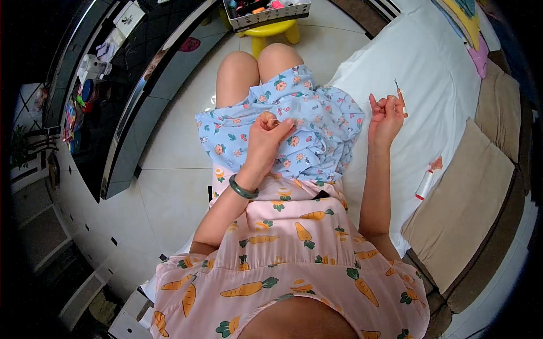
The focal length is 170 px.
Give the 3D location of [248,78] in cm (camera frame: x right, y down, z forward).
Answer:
(-6.3, -18.5, 34.8)

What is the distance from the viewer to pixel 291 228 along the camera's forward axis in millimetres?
331

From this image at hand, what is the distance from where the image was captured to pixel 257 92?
1.175ft

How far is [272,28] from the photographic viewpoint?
527 mm

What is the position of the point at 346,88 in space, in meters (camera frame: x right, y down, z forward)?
(0.196, -0.212, 0.432)

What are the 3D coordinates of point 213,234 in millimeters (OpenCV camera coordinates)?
(-132, 148, 325)

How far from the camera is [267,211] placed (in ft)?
1.162

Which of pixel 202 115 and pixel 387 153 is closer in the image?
pixel 387 153

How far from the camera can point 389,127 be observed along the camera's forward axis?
30.0 cm

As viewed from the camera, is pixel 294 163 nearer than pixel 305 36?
Yes

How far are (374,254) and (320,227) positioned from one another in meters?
0.122

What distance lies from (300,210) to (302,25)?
89.5cm

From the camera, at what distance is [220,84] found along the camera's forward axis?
0.361 m

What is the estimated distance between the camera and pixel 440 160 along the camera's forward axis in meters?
0.471

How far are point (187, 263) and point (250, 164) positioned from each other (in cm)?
21.6

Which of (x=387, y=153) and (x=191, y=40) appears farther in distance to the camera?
(x=191, y=40)

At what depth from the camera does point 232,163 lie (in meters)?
0.382

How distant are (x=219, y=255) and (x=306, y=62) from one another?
0.893 metres

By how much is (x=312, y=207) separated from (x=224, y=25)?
98.7cm

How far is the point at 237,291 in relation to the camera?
0.179 m

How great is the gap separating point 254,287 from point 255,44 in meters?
0.794
